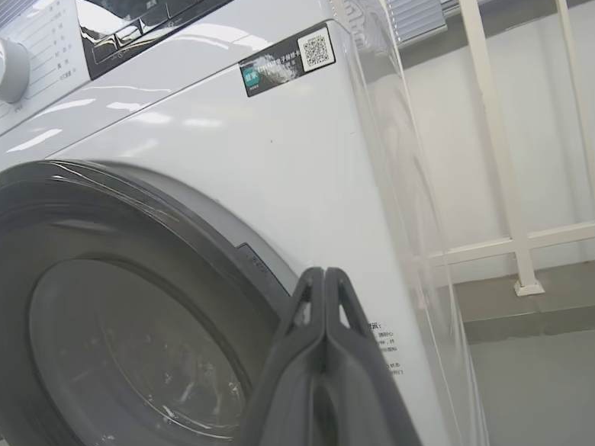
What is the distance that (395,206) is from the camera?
9.96 inches

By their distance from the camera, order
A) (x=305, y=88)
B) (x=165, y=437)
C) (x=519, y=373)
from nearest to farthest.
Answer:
(x=305, y=88) < (x=165, y=437) < (x=519, y=373)

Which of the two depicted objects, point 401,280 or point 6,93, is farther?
point 6,93

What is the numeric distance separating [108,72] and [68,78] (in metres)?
0.045

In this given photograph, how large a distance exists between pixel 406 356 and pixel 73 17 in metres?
0.365

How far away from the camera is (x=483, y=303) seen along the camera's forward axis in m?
0.994

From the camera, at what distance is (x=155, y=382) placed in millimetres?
430

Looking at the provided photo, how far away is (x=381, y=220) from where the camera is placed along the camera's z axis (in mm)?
239

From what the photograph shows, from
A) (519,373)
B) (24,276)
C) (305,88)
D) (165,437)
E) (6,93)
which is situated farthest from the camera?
(519,373)

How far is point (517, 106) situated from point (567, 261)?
46.4cm

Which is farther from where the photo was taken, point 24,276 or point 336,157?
point 24,276

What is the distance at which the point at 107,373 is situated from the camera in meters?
0.445

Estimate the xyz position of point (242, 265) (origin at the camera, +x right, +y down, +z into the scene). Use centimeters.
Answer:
(-3.5, 2.8, 24.1)

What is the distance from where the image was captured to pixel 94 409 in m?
0.449

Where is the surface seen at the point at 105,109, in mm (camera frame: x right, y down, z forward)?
(-152, -90, 300)

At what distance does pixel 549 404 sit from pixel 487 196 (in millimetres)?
487

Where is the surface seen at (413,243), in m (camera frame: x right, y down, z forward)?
(0.088, 0.016, 0.282)

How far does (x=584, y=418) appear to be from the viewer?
2.181 feet

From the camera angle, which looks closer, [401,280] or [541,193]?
[401,280]

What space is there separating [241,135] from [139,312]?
9.56 inches

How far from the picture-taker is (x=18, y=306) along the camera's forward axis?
40.3cm

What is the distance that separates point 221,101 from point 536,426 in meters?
0.813

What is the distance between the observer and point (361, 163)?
0.232 m
